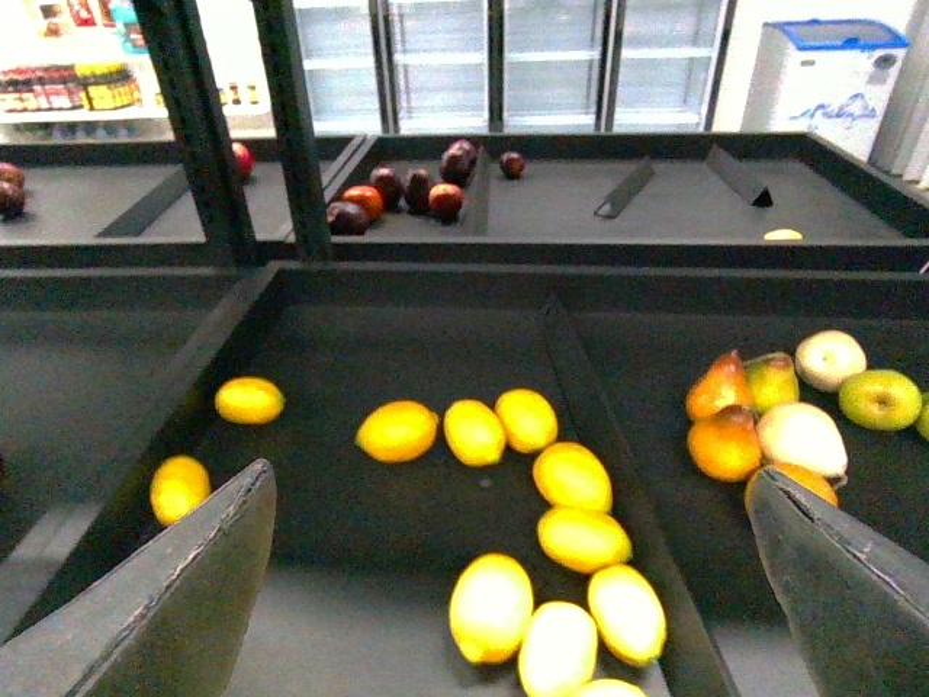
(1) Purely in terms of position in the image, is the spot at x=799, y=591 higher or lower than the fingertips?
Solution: lower
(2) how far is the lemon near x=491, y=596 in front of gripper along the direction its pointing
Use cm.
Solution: 22.1 centimetres
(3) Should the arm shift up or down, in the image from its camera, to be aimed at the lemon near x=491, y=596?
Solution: down
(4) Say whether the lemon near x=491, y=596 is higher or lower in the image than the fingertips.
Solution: lower
